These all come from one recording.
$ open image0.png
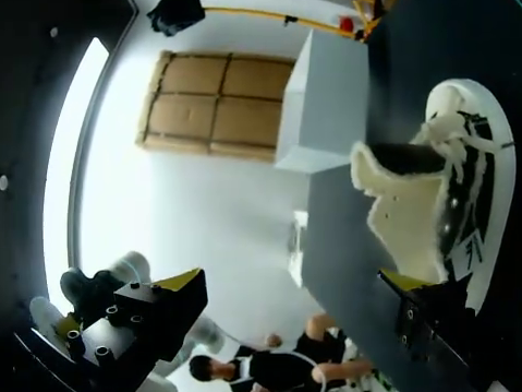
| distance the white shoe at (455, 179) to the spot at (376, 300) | 270 millimetres |
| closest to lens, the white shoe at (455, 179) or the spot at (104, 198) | The white shoe at (455, 179) |
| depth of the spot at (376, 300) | 312 millimetres |
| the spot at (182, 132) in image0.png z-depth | 1545 millimetres |
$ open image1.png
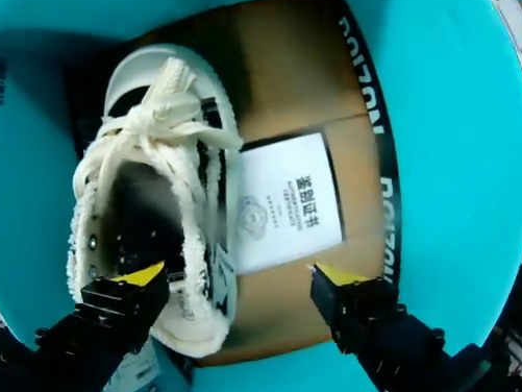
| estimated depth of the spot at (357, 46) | 148 millimetres |
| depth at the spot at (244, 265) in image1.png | 201 millimetres |
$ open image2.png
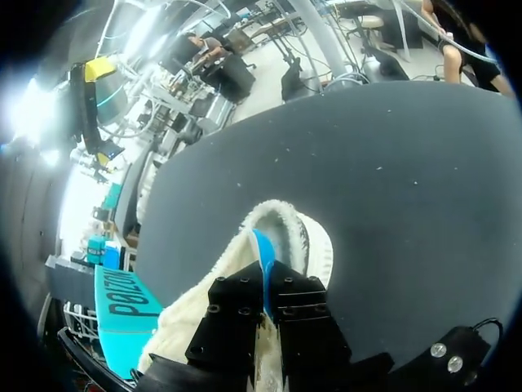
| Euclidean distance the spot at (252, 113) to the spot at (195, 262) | 1731 millimetres |
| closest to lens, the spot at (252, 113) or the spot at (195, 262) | The spot at (195, 262) |
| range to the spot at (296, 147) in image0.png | 431 millimetres |
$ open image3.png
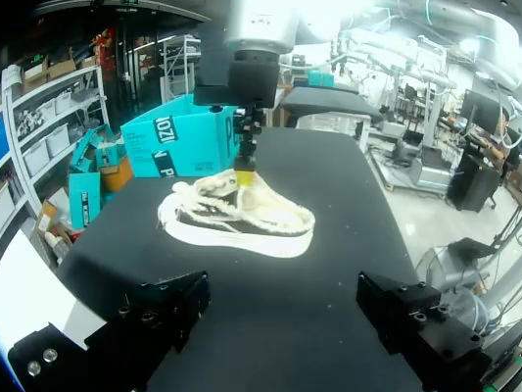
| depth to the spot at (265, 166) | 527 millimetres |
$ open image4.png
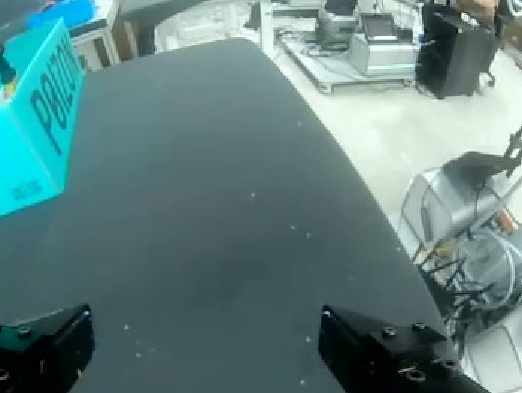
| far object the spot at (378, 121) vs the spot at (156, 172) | The spot at (378, 121) |
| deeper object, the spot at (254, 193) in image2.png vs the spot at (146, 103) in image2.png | The spot at (146, 103) in image2.png |
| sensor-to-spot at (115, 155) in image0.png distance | 1594 millimetres |
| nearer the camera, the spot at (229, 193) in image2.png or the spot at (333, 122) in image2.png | The spot at (333, 122) in image2.png |
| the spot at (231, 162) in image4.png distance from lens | 401 millimetres |
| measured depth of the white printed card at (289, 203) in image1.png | 192 millimetres |
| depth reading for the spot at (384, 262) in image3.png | 273 millimetres |
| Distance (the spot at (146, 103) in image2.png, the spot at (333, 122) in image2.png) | 3850 millimetres |
